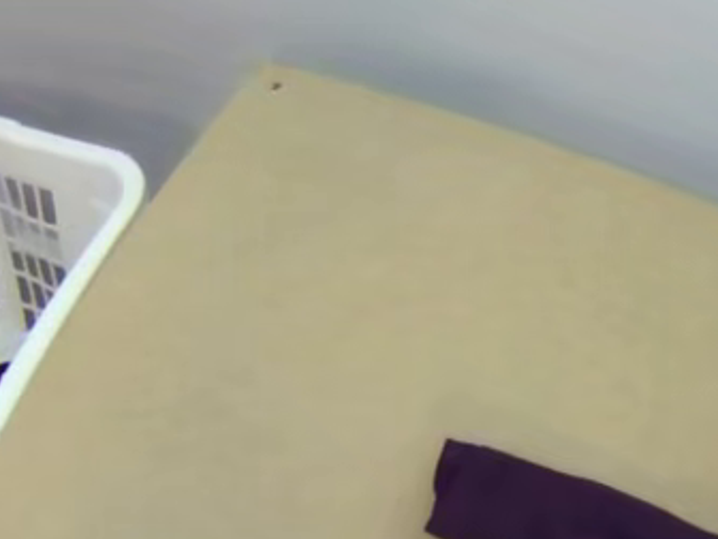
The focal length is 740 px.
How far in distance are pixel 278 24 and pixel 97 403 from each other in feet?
1.228

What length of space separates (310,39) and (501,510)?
450mm

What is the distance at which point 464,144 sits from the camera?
0.548 m

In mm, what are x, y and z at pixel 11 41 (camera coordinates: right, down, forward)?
(-398, -263, 736)

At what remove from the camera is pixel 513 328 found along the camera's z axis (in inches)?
17.19

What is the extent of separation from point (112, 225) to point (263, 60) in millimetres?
246

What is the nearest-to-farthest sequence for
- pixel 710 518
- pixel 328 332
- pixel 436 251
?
pixel 710 518, pixel 328 332, pixel 436 251

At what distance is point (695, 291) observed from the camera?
469 millimetres

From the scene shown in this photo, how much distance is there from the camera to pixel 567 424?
1.296ft

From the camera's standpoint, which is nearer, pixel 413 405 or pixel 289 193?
pixel 413 405

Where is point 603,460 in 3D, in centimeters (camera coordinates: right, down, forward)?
(13.4, 10.5, 38.0)

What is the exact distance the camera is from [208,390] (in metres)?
0.401

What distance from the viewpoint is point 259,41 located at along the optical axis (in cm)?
64.5

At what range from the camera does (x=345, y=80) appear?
64.4 cm

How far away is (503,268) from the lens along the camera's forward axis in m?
0.469

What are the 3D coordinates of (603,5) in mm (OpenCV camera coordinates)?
(171, -206, 513)

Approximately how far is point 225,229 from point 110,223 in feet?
0.281

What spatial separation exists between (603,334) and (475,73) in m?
0.264

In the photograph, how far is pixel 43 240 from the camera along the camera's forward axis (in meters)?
0.607

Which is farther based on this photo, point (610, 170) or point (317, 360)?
point (610, 170)

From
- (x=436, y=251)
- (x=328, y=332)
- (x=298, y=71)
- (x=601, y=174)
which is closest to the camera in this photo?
(x=328, y=332)

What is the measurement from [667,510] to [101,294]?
35.9 cm

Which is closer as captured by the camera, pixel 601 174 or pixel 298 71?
pixel 601 174
